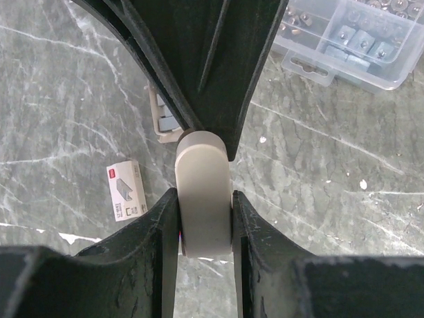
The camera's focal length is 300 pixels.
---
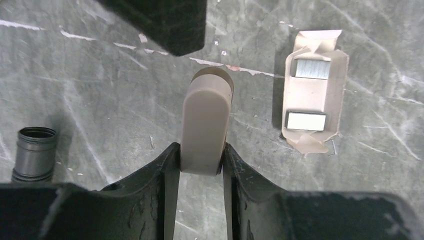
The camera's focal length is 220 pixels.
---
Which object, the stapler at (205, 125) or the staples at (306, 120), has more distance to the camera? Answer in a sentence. Of the stapler at (205, 125) and the staples at (306, 120), the more distant from the viewpoint is the staples.
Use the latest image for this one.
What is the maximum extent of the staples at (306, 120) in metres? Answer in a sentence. From one end to the other, the staples at (306, 120) is roughly 0.027 m.
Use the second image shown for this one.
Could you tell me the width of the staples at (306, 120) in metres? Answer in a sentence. The estimated width of the staples at (306, 120) is 0.013 m.
